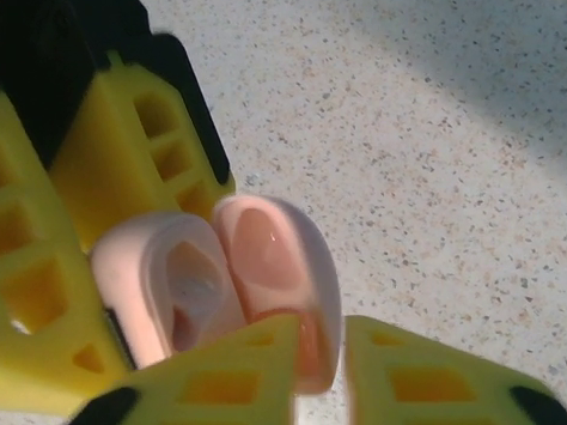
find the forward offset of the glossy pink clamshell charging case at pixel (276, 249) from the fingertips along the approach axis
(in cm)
1.0 centimetres
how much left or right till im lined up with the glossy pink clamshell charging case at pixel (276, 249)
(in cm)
left by 0.9 centimetres
